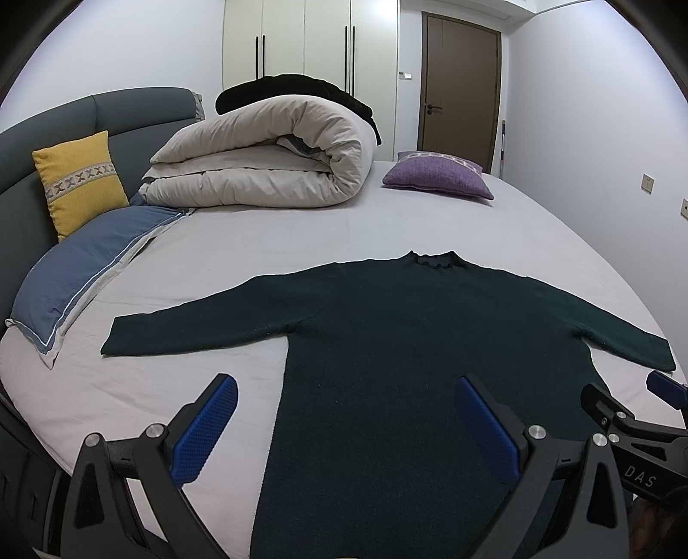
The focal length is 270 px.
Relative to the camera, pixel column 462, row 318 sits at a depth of 40.1 centimeters.
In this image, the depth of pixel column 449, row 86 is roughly 197.2 centimeters.
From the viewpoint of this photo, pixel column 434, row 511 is 17.8 centimeters away.
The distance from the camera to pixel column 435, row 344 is 35.8 centimeters.
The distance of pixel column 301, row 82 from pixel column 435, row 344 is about 93.8 centimeters.
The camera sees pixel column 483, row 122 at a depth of 216.0 centimeters.
